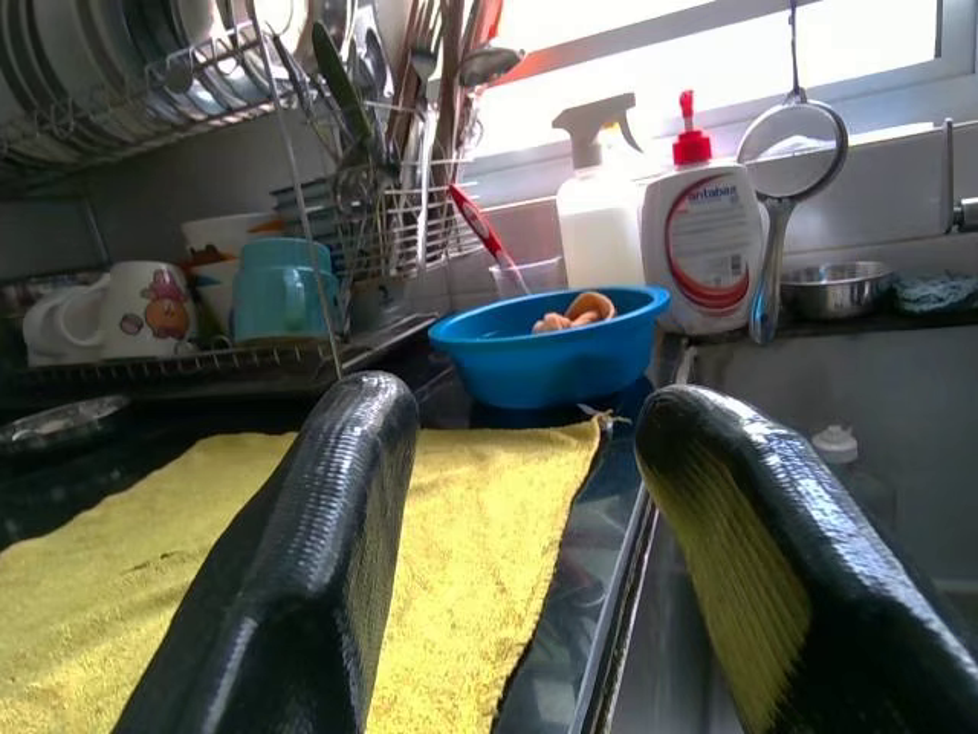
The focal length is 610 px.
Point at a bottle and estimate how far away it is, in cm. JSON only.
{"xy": [700, 214], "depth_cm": 48.1}
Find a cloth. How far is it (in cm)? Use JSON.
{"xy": [93, 589], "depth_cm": 26.6}
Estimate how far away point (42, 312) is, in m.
0.57
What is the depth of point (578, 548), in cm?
23.4
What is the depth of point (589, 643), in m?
0.18
